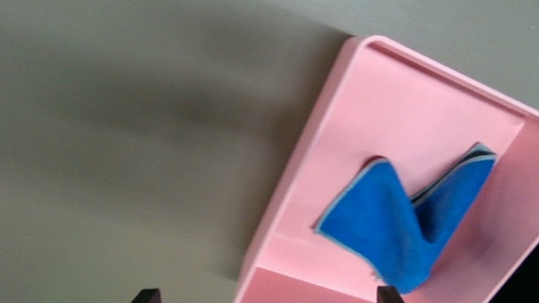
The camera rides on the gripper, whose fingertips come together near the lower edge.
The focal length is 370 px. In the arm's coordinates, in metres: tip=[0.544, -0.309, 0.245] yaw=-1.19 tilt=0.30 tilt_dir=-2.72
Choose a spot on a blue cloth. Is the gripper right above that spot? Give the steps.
Blue cloth: at (400, 233)
Going straight down, the gripper lands at: (278, 121)
Error right in the image ≈ 0.127 m
Error up in the image ≈ -0.109 m
Image right, in the arm's axes = (cos(yaw), sin(yaw)) = (cos(-1.19), sin(-1.19)) = (0.372, -0.928)
Image up, in the arm's axes = (-sin(yaw), cos(yaw)) = (0.928, 0.372)
Move = error right × image right + error up × image up = 0.127 × (0.372, -0.928) + (-0.109) × (0.928, 0.372) = (-0.054, -0.158) m
Target = tip + move = (0.544, -0.309) + (-0.054, -0.158) = (0.490, -0.467) m
Length of the move = √((-0.054)² + (-0.158)²) = 0.167 m
Lined up (within 0.02 m)? 0.167 ≥ 0.02, so no
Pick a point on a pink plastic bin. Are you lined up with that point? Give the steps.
Pink plastic bin: at (392, 103)
Going straight down, the gripper lands at: (278, 121)
Error right in the image ≈ 0.120 m
Error up in the image ≈ 0.019 m
Image right, in the arm's axes = (cos(yaw), sin(yaw)) = (cos(-1.19), sin(-1.19)) = (0.372, -0.928)
Image up, in the arm's axes = (-sin(yaw), cos(yaw)) = (0.928, 0.372)
Move = error right × image right + error up × image up = 0.120 × (0.372, -0.928) + 0.019 × (0.928, 0.372) = (0.062, -0.104) m
Target = tip + move = (0.544, -0.309) + (0.062, -0.104) = (0.606, -0.413) m
Length of the move = √(0.062² + (-0.104)²) = 0.121 m
Lined up (within 0.02 m)? 0.121 ≥ 0.02, so no
